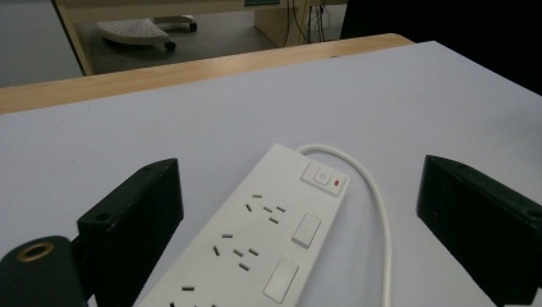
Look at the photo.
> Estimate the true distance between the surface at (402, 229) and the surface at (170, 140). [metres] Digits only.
0.255
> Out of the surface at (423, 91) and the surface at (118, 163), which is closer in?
surface at (118, 163)
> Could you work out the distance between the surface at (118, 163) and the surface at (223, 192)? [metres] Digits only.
0.112
